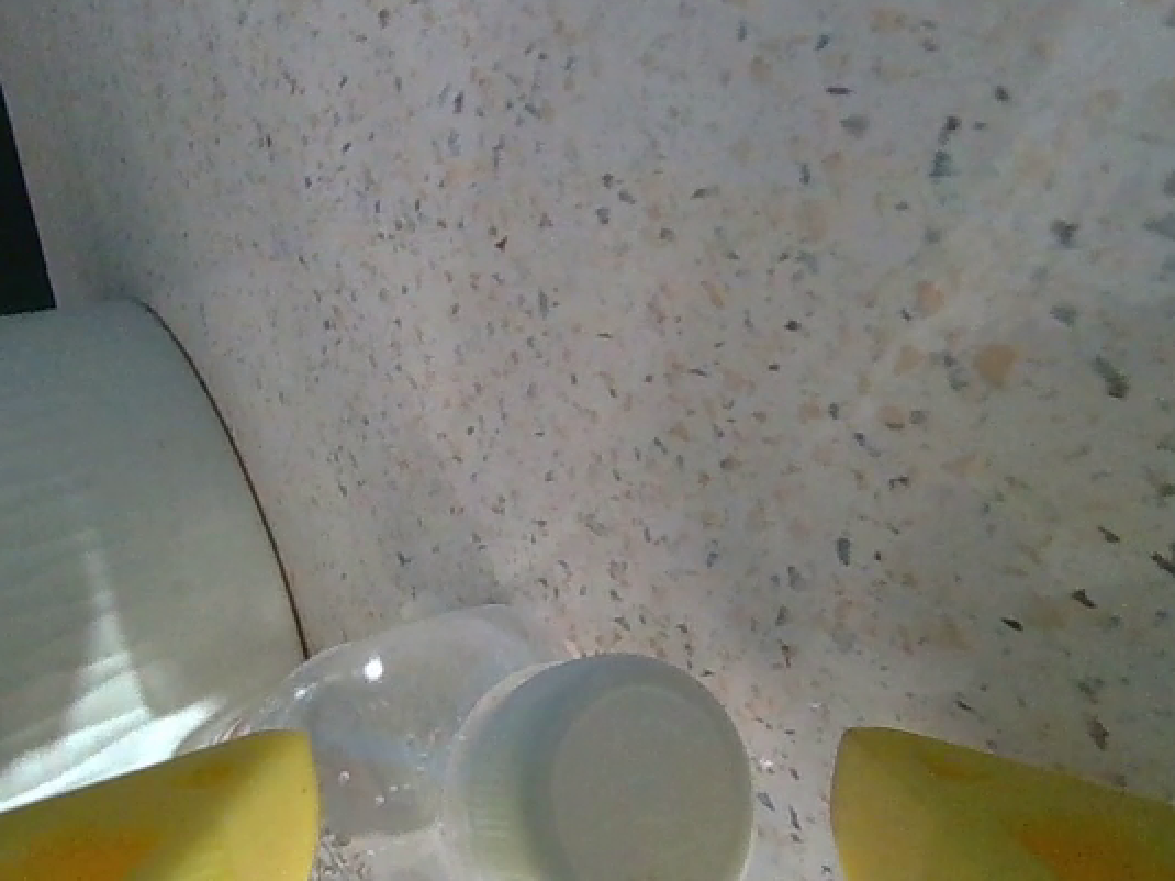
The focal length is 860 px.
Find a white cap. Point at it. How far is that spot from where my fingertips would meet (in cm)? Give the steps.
Where the fingertips would meet: at (573, 774), depth ~ 9.3 cm
White cap: at (607, 798), depth ~ 8.9 cm
Forward = object depth - fingertip depth = 8.9 - 9.3 = -0.4 cm
Right of the fingertips ~ 0.3 cm
Down from the fingertips ~ 0.1 cm
Distance = sqrt(forward**2 + right**2 + down**2) = sqrt((-0.4)**2 + 0.3**2 + 0.1**2) = 0.5 cm
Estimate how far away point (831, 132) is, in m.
0.085
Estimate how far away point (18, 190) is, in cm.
48.3
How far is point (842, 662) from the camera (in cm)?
10.6
